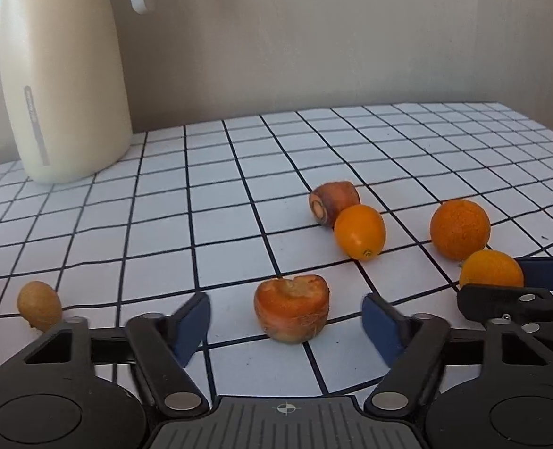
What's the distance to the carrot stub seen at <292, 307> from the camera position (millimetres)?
154
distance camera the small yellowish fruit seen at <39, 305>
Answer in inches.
6.1
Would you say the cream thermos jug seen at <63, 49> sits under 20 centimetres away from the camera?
No
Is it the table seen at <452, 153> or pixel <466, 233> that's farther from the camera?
table seen at <452, 153>
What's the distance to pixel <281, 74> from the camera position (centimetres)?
44.3
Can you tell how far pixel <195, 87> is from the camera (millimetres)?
427
